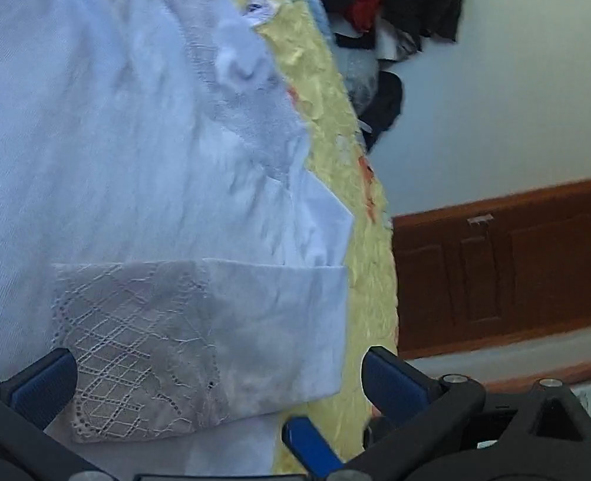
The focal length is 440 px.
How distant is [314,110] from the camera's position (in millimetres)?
571

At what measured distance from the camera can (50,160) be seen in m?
0.144

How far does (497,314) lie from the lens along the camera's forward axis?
7.824 feet

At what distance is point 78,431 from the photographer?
135 mm

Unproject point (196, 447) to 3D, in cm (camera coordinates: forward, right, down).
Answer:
(20.1, -4.7, 10.4)

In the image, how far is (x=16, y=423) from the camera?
6.6cm

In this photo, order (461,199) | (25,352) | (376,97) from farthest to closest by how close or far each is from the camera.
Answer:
(461,199)
(376,97)
(25,352)

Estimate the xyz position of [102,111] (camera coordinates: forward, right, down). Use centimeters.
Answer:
(17.7, -8.4, -5.8)

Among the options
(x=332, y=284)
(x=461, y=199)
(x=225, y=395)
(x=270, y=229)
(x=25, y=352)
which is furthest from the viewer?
(x=461, y=199)

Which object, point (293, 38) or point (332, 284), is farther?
point (293, 38)

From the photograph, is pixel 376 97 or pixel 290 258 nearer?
pixel 290 258

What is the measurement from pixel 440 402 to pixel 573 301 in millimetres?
2697

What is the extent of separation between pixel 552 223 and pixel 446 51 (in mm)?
1061

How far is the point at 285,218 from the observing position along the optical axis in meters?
0.367

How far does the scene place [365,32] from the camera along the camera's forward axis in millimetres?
1688

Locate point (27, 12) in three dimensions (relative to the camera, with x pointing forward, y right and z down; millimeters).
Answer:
(136, -103, -94)

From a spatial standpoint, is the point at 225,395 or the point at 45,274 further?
the point at 225,395

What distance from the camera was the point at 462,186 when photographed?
221.3cm

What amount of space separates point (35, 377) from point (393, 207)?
233.2 centimetres

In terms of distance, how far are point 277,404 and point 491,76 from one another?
2182 mm

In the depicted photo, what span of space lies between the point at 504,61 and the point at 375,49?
2.475ft

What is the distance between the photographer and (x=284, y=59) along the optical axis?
483 mm

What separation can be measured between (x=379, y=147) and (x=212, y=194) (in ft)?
6.840
